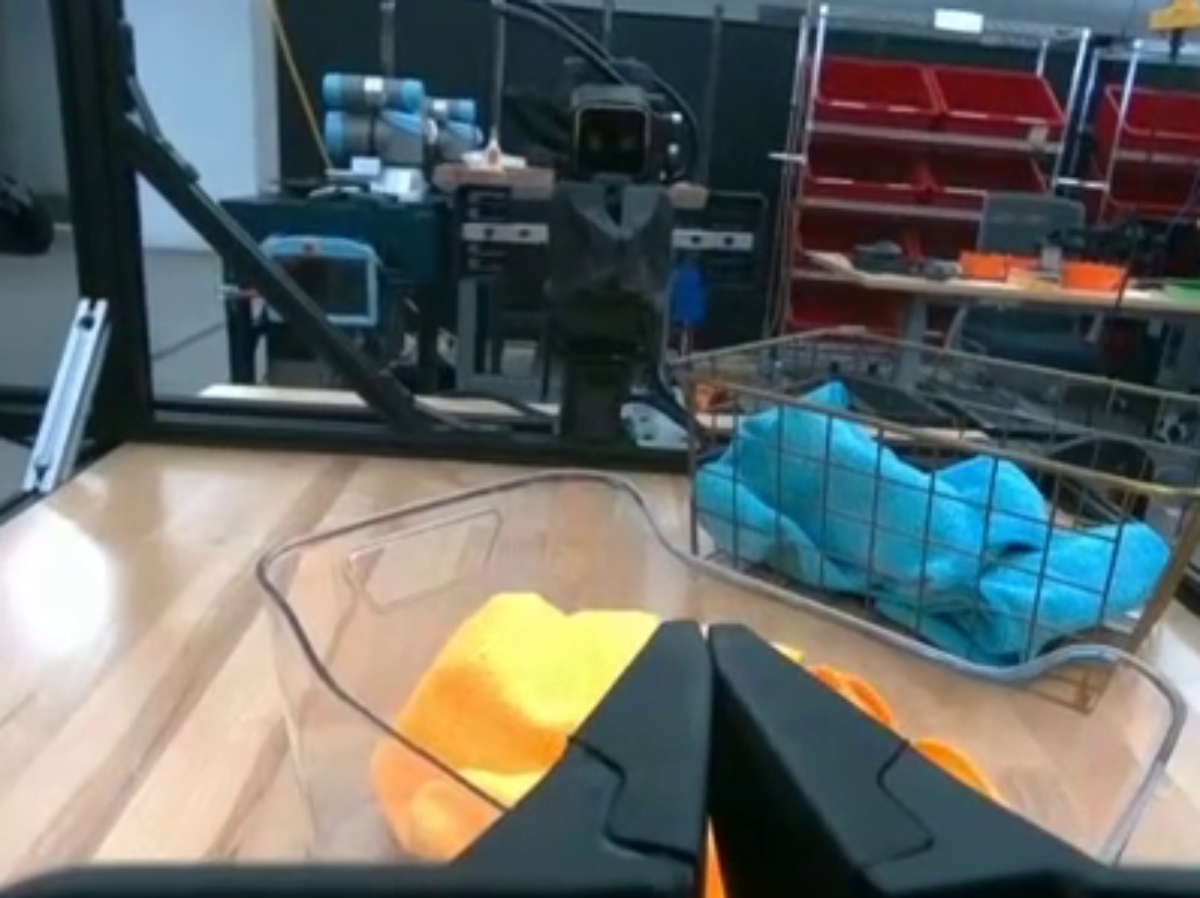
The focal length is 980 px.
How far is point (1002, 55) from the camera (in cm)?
387.9
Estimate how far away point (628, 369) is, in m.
0.74
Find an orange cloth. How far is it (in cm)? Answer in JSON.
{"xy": [523, 676], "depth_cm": 31.5}
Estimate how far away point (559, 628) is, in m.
0.34
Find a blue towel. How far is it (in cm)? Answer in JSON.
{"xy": [945, 543], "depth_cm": 49.8}
